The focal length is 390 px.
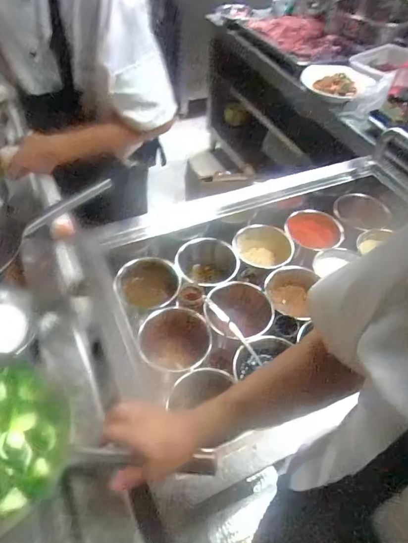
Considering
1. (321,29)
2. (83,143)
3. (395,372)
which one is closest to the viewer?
(395,372)

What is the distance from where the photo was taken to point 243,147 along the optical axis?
2.25 m

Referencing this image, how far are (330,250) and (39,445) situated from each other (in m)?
0.80

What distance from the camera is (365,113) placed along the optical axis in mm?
1380

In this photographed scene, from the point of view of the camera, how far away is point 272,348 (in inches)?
34.03

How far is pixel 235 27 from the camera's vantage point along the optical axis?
193.7cm

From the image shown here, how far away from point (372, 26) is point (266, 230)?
1321mm

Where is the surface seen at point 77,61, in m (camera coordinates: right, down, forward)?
(-0.238, -0.398, 0.734)

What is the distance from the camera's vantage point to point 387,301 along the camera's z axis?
11.70 inches

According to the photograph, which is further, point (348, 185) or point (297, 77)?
point (297, 77)

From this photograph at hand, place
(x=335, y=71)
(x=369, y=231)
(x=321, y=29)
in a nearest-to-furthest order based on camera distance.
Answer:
1. (x=369, y=231)
2. (x=335, y=71)
3. (x=321, y=29)

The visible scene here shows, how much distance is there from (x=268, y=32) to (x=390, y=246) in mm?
1957

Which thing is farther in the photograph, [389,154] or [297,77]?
[297,77]

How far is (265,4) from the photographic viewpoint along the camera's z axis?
7.189ft

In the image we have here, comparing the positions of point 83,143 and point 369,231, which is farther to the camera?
point 369,231

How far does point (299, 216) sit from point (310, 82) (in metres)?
0.69

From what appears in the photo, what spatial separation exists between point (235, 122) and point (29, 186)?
52.10 inches

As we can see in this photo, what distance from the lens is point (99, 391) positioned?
2.359 ft

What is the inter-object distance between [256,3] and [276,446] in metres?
2.51

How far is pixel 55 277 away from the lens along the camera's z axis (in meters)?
0.88

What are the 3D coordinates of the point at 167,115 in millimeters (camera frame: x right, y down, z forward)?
(-77, -327, 816)

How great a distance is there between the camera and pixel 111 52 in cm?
72.9

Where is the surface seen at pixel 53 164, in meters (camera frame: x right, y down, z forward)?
(-0.340, -0.241, 0.877)
